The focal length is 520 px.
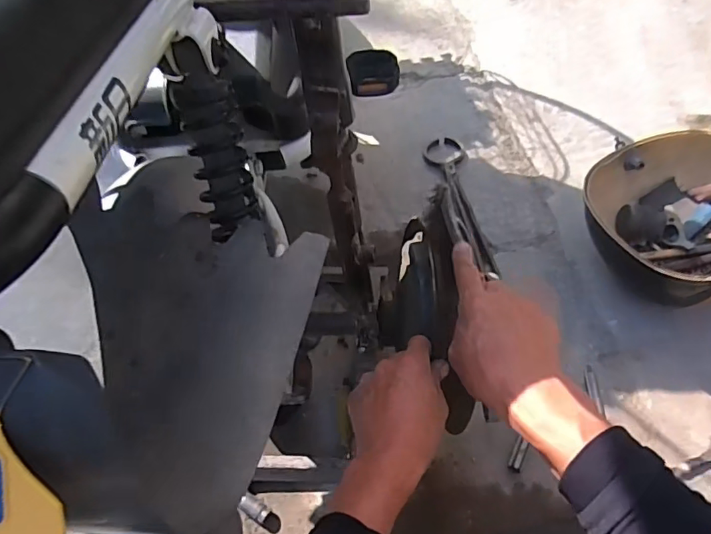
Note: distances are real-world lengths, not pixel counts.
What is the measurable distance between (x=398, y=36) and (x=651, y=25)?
67.6 centimetres

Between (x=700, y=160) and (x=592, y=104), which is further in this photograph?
(x=592, y=104)

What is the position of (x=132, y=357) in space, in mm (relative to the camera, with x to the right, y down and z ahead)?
(-147, 61, 360)

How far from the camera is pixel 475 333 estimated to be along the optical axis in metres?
0.409

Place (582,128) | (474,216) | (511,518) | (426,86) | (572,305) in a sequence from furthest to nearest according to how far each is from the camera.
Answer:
(426,86) > (582,128) > (474,216) > (572,305) > (511,518)

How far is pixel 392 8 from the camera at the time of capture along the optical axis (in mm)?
1453

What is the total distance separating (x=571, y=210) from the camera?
1.024 meters

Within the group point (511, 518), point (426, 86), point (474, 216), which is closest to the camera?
point (511, 518)

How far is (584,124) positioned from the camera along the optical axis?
3.741ft

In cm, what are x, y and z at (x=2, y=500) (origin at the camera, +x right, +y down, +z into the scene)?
(-12.5, 8.3, 19.7)

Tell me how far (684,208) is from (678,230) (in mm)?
69

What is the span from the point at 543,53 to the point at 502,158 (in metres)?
0.409

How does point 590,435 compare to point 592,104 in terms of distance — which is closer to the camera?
point 590,435

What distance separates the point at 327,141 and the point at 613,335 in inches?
27.19

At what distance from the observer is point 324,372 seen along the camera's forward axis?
0.860 meters

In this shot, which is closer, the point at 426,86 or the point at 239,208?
the point at 239,208

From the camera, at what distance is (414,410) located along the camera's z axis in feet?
1.402

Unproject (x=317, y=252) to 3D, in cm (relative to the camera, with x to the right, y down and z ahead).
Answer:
(-2.7, -1.1, 38.7)

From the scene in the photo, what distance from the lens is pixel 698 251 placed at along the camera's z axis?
904 mm

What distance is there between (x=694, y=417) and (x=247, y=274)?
77.5 cm

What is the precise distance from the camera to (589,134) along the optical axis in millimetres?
1116

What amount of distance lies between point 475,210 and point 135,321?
795mm

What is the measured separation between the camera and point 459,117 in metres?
1.194
